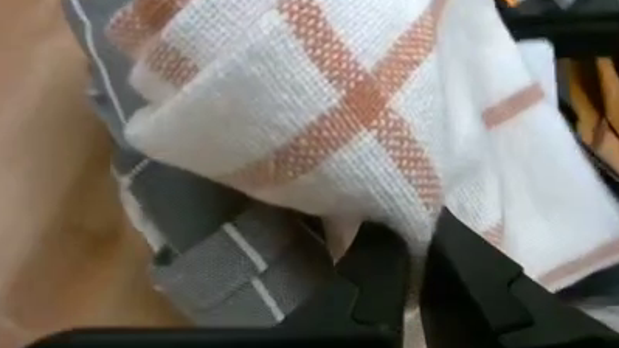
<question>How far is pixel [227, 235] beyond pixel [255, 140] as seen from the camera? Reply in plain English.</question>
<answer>3.4 cm more distance.</answer>
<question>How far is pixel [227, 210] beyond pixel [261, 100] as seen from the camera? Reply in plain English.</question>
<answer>4.0 cm more distance.</answer>
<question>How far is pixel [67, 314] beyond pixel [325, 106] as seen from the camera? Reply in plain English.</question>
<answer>4.4 cm more distance.</answer>
